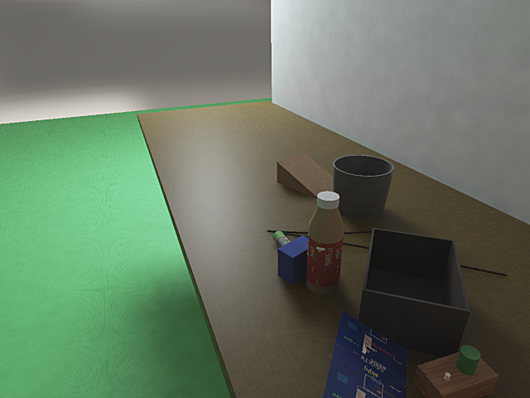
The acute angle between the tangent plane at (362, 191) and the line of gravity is 4 deg.
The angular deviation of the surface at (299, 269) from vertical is 0 deg.
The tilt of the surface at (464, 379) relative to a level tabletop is 1 deg.
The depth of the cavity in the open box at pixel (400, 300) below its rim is 74 millimeters.
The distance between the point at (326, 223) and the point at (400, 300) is 134 millimeters.
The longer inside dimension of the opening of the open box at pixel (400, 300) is 146 millimeters.
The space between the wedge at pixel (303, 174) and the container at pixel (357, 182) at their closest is 28 millimeters.
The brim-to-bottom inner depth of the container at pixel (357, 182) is 94 millimeters.
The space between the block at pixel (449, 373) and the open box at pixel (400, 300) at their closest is 8 millimeters.
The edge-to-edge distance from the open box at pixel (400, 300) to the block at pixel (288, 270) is 79 millimeters.
